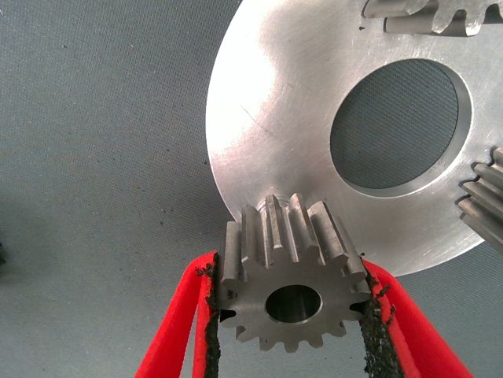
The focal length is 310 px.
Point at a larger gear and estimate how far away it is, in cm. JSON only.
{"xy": [292, 272], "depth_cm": 7.8}
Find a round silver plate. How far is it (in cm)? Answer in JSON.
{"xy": [292, 58], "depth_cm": 9.7}
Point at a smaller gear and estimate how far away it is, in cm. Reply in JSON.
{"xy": [482, 208], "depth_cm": 11.7}
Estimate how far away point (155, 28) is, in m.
0.097
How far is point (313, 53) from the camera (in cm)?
9.7
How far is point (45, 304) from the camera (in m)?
0.150
